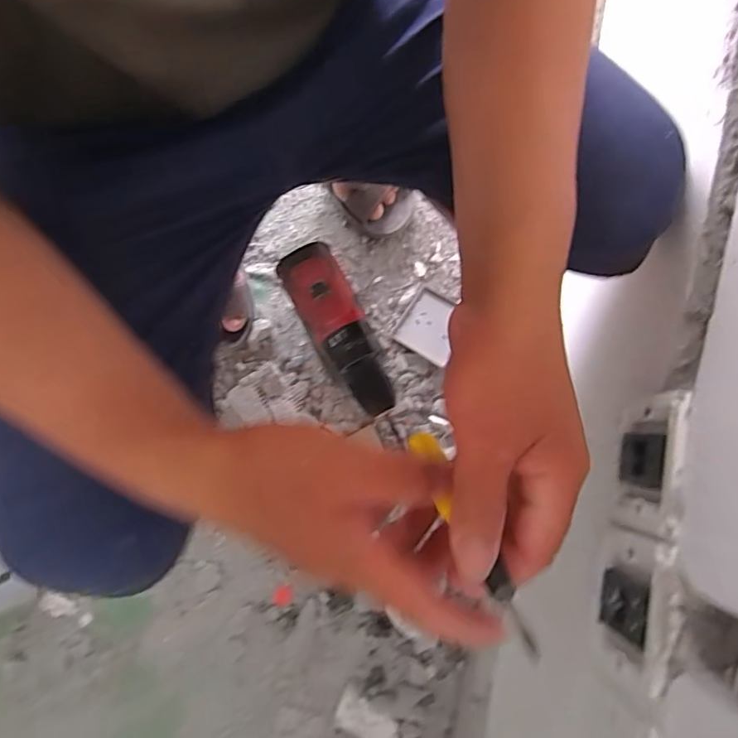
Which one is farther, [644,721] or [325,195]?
[325,195]

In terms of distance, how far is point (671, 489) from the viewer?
0.30 meters

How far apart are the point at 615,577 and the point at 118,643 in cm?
55.7

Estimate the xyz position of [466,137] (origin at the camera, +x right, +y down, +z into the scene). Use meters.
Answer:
(0.054, -0.127, 0.265)

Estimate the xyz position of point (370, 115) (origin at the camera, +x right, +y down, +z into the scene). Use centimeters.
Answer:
(0.2, -18.6, 35.4)

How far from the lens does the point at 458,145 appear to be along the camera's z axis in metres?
0.28

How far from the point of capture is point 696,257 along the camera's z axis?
1.074 feet

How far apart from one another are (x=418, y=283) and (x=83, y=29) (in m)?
0.53

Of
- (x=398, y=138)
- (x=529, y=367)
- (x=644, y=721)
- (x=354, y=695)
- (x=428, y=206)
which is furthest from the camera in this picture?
(x=428, y=206)

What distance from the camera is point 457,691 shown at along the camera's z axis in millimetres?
625

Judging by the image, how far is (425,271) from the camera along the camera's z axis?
71.1 cm

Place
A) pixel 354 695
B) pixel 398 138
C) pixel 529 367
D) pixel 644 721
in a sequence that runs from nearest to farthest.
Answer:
pixel 529 367
pixel 644 721
pixel 398 138
pixel 354 695

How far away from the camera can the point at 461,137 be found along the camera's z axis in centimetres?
27.1

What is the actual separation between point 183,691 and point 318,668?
156 millimetres

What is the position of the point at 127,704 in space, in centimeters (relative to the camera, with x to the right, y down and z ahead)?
(-26.3, 35.9, 63.9)

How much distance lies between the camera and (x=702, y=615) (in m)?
0.28

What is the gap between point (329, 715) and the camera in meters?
0.64

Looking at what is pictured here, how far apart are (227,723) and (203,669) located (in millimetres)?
61

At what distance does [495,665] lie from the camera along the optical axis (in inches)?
22.33

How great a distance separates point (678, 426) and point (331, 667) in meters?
0.50

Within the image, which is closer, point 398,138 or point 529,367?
point 529,367

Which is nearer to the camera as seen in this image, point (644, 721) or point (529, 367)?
point (529, 367)

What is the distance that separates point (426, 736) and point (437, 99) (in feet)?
2.12
